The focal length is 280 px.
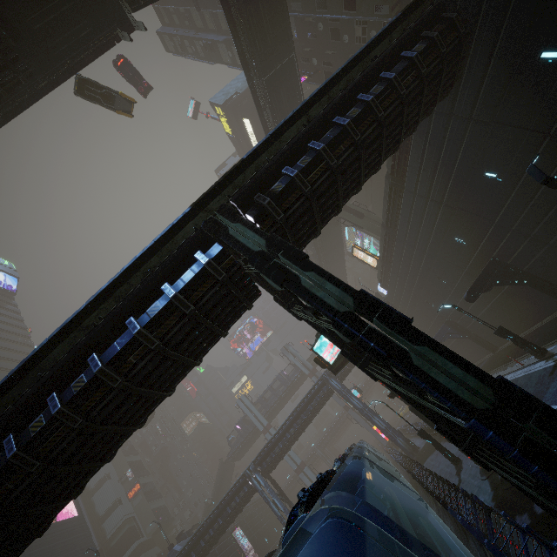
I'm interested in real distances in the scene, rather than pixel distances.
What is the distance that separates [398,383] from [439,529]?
187 inches

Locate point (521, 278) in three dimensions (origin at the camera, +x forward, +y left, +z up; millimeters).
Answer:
(18047, -15763, -28)

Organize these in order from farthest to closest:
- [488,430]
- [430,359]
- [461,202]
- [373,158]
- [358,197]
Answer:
[358,197] > [461,202] > [373,158] > [430,359] > [488,430]

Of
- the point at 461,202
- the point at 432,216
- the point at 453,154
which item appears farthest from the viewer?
the point at 432,216

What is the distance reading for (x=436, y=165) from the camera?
1692 centimetres

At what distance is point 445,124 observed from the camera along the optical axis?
48.2 ft

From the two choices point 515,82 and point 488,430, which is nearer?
point 488,430

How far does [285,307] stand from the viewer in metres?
9.76

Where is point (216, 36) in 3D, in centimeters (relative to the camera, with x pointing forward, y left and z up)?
(3756, 839, 3269)

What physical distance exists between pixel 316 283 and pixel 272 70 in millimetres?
24582

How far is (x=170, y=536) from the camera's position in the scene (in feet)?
229

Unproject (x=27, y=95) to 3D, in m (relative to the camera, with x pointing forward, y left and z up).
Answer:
(16.84, 15.19, 11.08)

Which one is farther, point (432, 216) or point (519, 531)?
point (432, 216)

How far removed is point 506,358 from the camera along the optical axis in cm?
2223

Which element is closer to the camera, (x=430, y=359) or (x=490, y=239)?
(x=430, y=359)

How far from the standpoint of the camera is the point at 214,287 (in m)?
8.39

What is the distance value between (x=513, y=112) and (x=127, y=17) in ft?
77.7

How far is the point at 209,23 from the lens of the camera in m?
37.9

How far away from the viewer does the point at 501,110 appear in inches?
499

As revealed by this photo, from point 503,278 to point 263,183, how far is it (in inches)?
714

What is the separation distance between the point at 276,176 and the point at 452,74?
969 centimetres

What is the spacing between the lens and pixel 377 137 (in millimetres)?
10391

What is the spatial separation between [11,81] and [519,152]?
26.6 m
